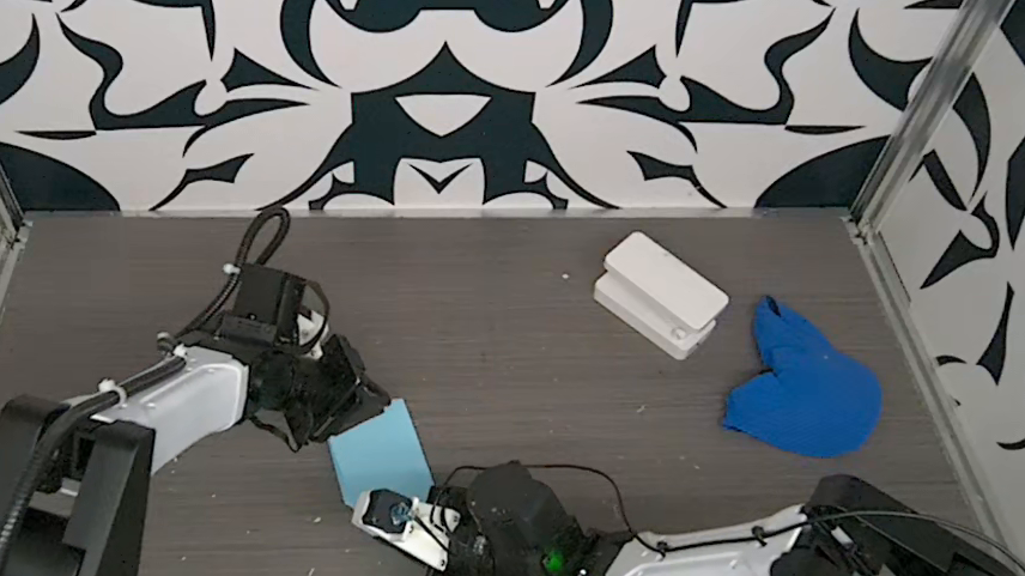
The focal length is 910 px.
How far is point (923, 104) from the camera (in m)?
1.129
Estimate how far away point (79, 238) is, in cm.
123.1
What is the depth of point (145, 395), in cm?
60.6
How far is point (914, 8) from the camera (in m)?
1.053
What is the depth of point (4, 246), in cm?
128.2
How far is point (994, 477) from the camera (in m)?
1.039
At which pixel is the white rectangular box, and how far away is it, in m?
(662, 298), 1.071 m
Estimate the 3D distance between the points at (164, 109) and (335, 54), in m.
0.237
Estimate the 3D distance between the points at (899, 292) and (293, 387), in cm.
86.9
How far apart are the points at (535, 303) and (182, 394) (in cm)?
61.5
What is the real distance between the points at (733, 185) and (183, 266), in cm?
76.6
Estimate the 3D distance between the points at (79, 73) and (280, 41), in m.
0.250
